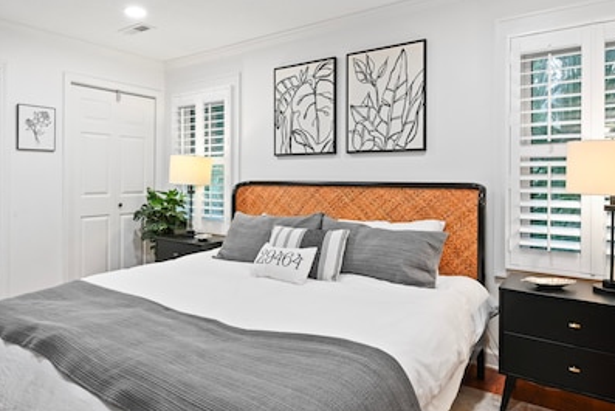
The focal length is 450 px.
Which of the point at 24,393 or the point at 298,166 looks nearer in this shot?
the point at 24,393

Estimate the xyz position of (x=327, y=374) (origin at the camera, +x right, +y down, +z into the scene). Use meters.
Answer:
(0.06, 0.54, 1.52)

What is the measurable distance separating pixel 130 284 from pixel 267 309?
95cm

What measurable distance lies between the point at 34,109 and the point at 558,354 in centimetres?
430

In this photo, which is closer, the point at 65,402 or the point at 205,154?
the point at 65,402

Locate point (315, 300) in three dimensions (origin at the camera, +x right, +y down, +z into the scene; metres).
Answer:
(0.04, 0.48, 2.42)

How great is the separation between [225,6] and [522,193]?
8.13ft

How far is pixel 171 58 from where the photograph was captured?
15.8 feet

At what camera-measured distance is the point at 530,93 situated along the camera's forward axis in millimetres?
2880

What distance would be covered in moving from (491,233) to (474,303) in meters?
0.61

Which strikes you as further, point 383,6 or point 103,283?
point 383,6

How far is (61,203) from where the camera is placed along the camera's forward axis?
416cm

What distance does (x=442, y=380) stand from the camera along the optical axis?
1.98 m

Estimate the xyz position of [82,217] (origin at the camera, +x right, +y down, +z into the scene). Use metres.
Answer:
(-2.19, 0.11, 4.37)

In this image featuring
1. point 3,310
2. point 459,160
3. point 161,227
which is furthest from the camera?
point 161,227

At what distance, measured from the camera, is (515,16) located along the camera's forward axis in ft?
9.49

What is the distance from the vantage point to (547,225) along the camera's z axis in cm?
284

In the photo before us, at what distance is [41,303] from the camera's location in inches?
89.9

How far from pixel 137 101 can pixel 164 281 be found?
273cm

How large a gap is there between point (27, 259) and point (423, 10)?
390 centimetres

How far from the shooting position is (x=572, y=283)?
265 centimetres

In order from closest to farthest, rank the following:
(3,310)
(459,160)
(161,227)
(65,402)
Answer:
(65,402)
(3,310)
(459,160)
(161,227)

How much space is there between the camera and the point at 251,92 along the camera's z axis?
4.25 m
